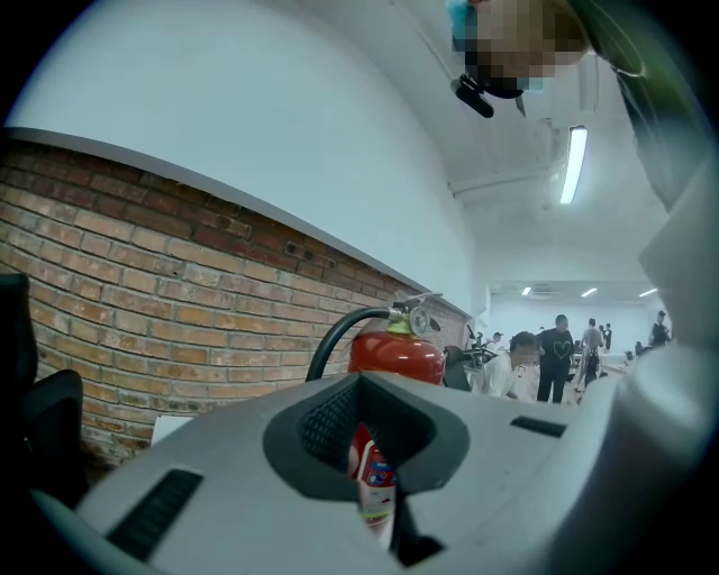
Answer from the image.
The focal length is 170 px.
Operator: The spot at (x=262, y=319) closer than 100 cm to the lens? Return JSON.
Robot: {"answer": true}
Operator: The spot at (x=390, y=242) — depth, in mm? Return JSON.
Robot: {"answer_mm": 815}
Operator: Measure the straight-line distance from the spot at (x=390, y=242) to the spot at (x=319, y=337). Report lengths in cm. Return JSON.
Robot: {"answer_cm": 55.9}
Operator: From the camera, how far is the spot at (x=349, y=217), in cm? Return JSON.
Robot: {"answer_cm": 62.2}
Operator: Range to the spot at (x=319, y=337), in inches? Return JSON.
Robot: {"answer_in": 27.3}
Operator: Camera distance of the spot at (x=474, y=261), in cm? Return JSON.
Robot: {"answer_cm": 283.6}
